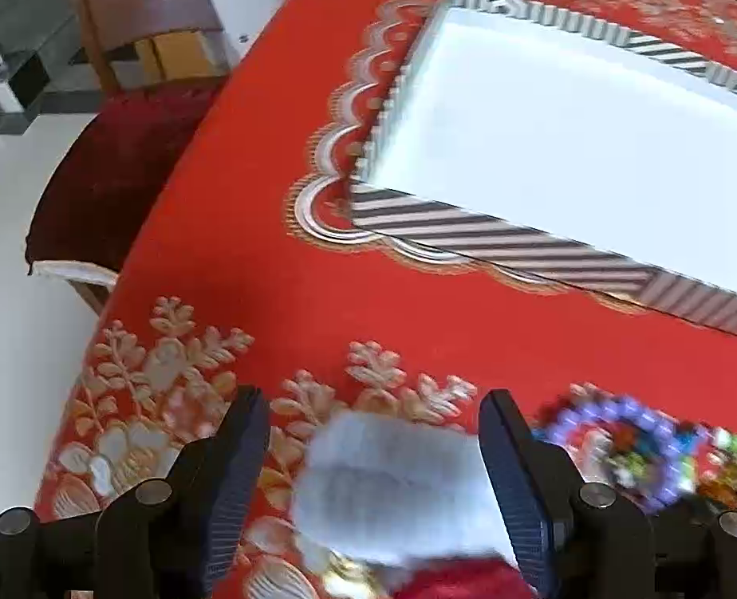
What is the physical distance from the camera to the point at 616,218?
0.249 meters

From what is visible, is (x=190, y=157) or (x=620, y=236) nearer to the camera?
(x=620, y=236)

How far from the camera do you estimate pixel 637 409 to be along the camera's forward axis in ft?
0.591

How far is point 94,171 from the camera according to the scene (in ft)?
2.341

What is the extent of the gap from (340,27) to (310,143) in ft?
0.464

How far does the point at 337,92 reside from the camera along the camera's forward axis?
308mm

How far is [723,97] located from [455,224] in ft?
0.948

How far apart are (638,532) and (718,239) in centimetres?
25.4

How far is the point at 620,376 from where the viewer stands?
209 millimetres

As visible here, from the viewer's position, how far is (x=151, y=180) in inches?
27.40

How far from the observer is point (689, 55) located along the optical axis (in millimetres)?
284

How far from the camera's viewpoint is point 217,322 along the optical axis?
0.228m

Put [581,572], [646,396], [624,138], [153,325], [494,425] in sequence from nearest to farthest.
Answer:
1. [581,572]
2. [494,425]
3. [646,396]
4. [153,325]
5. [624,138]

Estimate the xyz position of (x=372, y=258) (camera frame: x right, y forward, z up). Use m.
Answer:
(0.002, 0.243, 0.020)

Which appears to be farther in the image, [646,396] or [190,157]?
[190,157]

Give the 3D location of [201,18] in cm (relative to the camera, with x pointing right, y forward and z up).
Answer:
(-29.9, 73.6, 49.6)

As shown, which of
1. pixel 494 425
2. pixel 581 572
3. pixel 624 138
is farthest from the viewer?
pixel 624 138

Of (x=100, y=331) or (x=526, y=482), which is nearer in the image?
(x=526, y=482)

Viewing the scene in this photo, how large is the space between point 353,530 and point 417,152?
0.671ft

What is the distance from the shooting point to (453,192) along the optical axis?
0.847 feet

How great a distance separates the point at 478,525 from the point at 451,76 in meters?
0.280

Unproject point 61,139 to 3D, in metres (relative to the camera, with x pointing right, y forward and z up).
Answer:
(-1.082, 1.421, 0.555)

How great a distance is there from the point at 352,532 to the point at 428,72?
28.3 cm
